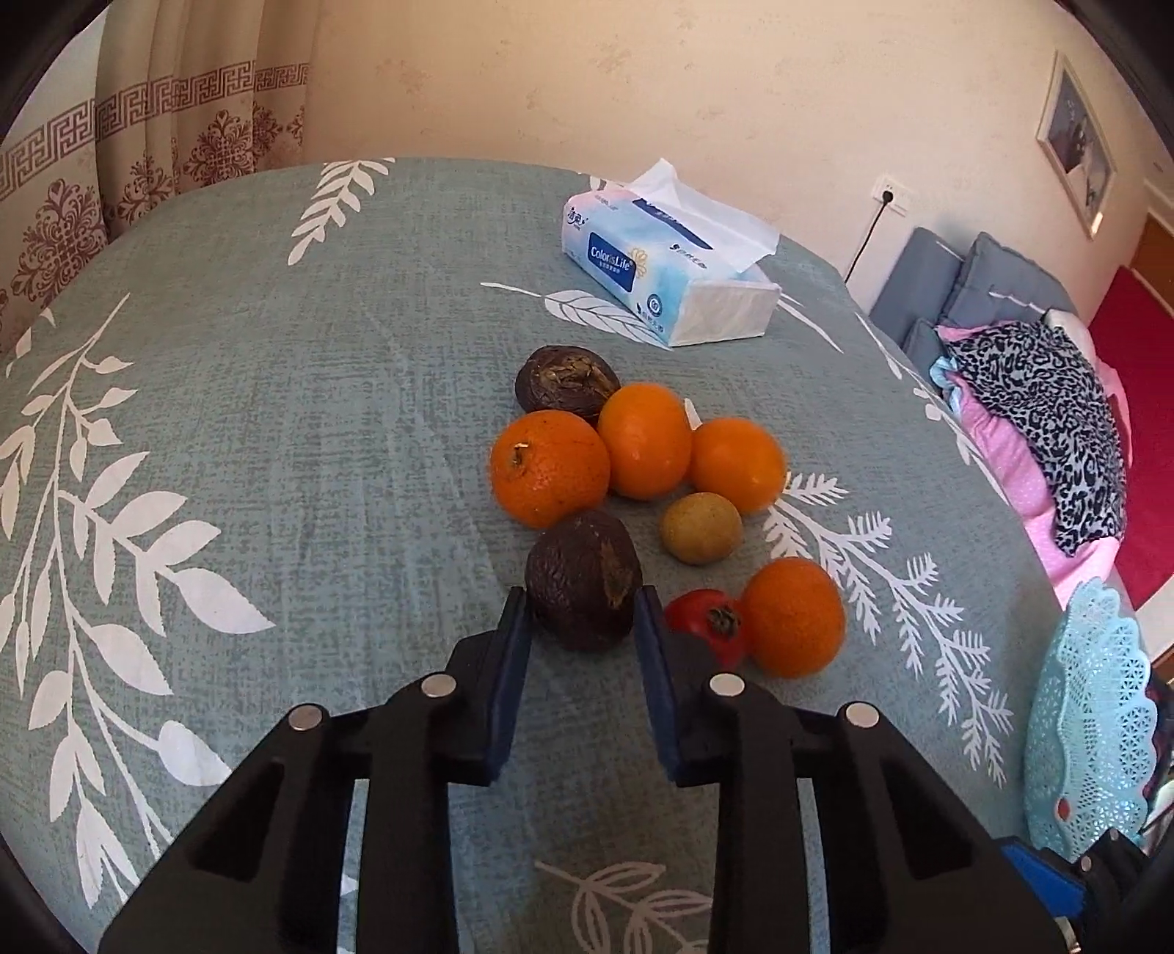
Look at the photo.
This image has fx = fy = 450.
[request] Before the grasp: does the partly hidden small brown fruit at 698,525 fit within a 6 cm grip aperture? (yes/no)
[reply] yes
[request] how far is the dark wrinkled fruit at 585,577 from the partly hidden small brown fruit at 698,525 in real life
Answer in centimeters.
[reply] 5.1 cm
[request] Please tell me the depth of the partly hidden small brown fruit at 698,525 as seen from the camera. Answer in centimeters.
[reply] 14.6 cm
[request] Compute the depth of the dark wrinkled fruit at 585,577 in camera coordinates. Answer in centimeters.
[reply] 11.3 cm
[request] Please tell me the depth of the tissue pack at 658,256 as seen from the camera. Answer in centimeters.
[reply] 21.8 cm
